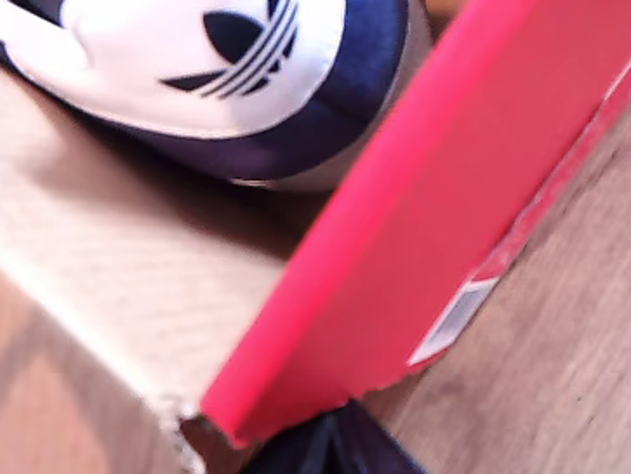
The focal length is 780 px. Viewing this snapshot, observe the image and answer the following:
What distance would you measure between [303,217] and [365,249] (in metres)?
0.104

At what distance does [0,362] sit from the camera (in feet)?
0.341

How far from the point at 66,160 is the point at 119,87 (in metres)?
0.018

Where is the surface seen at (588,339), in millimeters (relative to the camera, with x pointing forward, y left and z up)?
(181, -63, -24)

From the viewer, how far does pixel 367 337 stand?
0.108 meters

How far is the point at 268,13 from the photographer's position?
12.0 centimetres

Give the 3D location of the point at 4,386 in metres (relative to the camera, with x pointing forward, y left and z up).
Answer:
(0.105, 0.042, -0.020)

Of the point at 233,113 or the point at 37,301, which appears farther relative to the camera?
the point at 233,113

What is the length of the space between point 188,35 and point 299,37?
17 millimetres

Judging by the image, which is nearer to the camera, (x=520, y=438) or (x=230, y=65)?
(x=230, y=65)

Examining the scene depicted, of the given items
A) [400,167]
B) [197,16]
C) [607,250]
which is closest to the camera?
[400,167]

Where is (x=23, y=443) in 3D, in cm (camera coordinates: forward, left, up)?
(10.6, 3.9, -2.8)

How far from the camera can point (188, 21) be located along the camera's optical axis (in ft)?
0.391

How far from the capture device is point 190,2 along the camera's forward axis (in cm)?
11.8

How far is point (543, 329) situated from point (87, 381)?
12.2cm

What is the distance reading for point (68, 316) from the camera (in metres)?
0.094

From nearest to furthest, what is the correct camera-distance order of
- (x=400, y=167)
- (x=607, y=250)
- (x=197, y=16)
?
1. (x=400, y=167)
2. (x=197, y=16)
3. (x=607, y=250)

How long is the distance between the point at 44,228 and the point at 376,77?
0.062 meters

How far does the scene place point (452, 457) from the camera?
0.627ft

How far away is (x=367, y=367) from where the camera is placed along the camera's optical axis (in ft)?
0.388

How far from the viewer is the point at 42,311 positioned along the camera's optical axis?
9.5 cm

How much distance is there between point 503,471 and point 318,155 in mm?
94

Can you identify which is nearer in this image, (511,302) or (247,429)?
(247,429)
